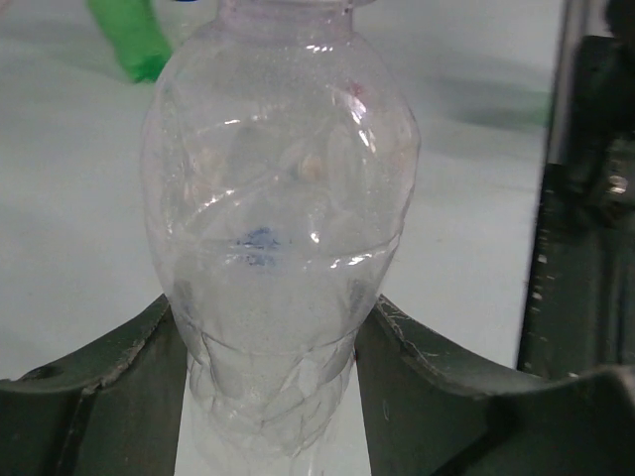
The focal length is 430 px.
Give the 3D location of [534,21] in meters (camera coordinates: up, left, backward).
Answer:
(0.239, -0.238, -0.488)

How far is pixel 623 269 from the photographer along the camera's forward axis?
0.35 metres

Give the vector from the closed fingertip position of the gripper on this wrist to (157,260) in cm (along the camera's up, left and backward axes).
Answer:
(-0.2, 12.9, -22.3)

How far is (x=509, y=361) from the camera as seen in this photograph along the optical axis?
325 millimetres

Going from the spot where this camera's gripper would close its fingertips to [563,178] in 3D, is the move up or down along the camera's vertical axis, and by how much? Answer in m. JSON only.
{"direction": "up", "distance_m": 0.070}

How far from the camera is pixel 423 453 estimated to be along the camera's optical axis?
0.08 metres

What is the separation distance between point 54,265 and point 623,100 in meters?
0.51

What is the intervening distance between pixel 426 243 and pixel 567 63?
0.857 feet

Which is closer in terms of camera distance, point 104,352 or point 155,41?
point 104,352

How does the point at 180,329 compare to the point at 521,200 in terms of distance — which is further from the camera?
the point at 521,200

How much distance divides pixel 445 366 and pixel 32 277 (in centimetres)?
40.6

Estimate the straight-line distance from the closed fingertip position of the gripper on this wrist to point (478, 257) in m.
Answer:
0.26

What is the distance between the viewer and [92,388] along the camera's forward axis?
0.195 feet

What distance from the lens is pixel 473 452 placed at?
6.4 centimetres

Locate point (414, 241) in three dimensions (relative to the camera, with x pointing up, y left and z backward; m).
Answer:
(-0.003, -0.081, -0.372)

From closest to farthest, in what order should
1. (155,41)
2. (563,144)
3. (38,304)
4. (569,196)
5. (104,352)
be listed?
(104,352) < (38,304) < (569,196) < (563,144) < (155,41)

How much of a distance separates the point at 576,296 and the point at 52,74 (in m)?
0.60

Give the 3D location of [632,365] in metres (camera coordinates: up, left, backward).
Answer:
(-0.090, -0.221, -0.317)

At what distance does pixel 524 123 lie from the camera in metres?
0.42

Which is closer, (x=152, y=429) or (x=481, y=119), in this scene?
(x=152, y=429)

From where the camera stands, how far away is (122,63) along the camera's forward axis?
0.45m

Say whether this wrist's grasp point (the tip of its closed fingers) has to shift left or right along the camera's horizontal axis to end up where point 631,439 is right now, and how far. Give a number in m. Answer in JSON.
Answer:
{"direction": "right", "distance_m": 0.042}

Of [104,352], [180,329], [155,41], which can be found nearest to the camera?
[104,352]

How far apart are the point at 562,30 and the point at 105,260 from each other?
1.735 feet

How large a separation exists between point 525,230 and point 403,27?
27.5cm

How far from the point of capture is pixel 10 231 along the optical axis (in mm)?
392

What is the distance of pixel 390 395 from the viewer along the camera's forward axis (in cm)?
9.9
